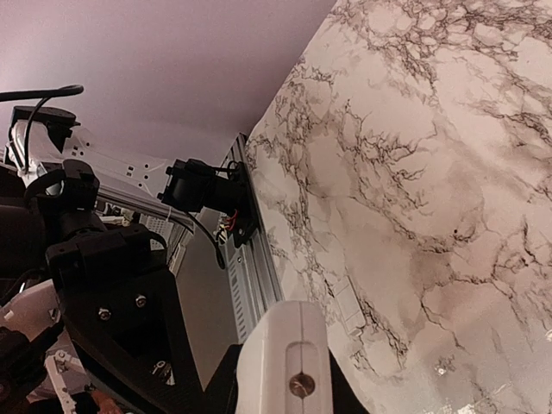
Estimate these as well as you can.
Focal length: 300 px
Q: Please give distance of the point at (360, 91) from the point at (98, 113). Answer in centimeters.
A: About 58.0 cm.
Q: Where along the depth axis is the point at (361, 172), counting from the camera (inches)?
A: About 12.1 in.
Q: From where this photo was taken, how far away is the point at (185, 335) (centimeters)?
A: About 13.1 cm.
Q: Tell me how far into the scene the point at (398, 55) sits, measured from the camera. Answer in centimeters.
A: About 29.9 cm.
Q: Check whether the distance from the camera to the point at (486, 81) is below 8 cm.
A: Nope.
